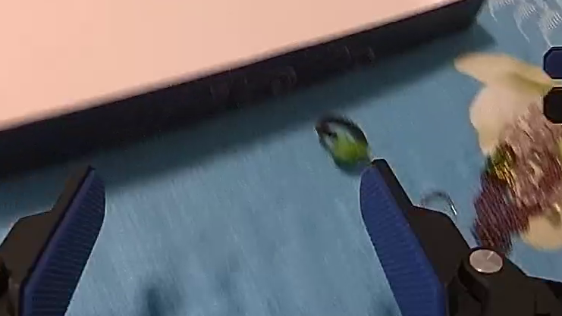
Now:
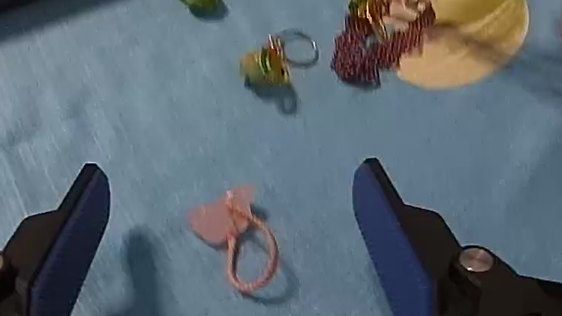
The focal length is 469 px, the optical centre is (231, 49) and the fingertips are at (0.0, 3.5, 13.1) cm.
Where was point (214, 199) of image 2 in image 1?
out of view
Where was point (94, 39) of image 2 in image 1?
[237, 194]
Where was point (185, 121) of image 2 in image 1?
[337, 296]
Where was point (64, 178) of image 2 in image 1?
out of view
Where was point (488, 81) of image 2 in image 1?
out of view
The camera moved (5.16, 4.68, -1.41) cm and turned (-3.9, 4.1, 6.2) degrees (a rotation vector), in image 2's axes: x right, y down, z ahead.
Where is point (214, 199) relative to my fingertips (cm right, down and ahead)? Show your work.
Match in image 1: out of view, so can't triangulate
Estimated depth ~ 14.5 cm
Right of the camera ~ -0.5 cm
Down from the camera ~ 4.8 cm
Offset = (right, down, depth) - fingertips = (-0.5, 4.8, 14.5) - (0.0, 3.5, 13.1) = (-0.5, 1.3, 1.4) cm
Is that point where the fingertips would close? maybe
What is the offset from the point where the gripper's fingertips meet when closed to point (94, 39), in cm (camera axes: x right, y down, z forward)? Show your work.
Match in image 1: (237, 194)
Lens distortion: small
With the camera's turn undone = (237, 194) rotated by (3.9, -4.1, -6.2) degrees = (217, 160)
Disparity in x = 217 - 94 = 123 px
Pixels from centre = 217 - 231 = -14 px
Depth = (focal length * move right - pixels from centre * move ahead) / disparity = (469 * 5.16 - (-14) * (-1.41)) / 123 = (2420.04 - 19.74) / 123 = 2400.3 / 123 = 19.5 cm
Right of the camera ~ -5.9 cm
Down from the camera ~ -0.5 cm
Offset = (right, down, depth) - fingertips = (-5.9, -0.5, 19.5) - (0.0, 3.5, 13.1) = (-5.9, -4.0, 6.4) cm
Is that point where the fingertips would close? no
